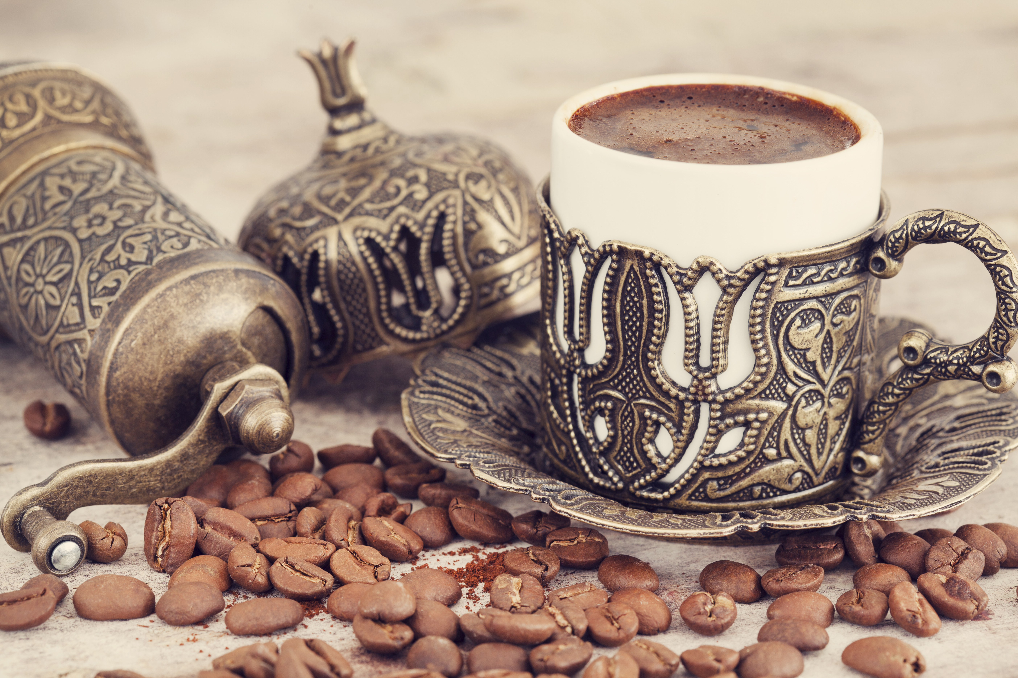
Input: The single coffee bean located at x=114, y=598 from the spot at x=739, y=407, distance (centimetres)?
Output: About 9.5 cm
Input: distance from camera to the spot at x=739, y=407 (centimetres)?
Output: About 23.9 cm
Input: How far into the scene is the single coffee bean located at x=114, y=598, counting from the camera (centimetres)?
Output: About 23.6 cm
Input: The spot at x=684, y=467 and the spot at x=300, y=207: which is further from the camera?
Output: The spot at x=300, y=207
Input: How far into the scene is the roasted coffee bean located at x=169, y=534, counting from the camera (centimetres)?
Output: About 24.6 cm
